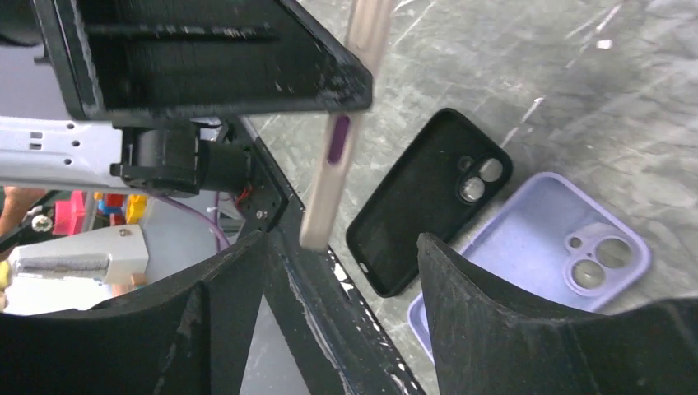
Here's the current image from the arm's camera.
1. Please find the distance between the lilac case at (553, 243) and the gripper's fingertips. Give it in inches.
I'd put it at 5.6 inches.
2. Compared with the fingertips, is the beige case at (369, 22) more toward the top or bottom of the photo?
The beige case at (369, 22) is nearer the top of the photo than the fingertips.
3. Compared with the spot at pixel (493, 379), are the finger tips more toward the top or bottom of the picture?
The finger tips are closer to the top edge than the spot at pixel (493, 379).
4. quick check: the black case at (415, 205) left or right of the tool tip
Right, that's it.
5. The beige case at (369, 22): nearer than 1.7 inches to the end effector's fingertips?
no
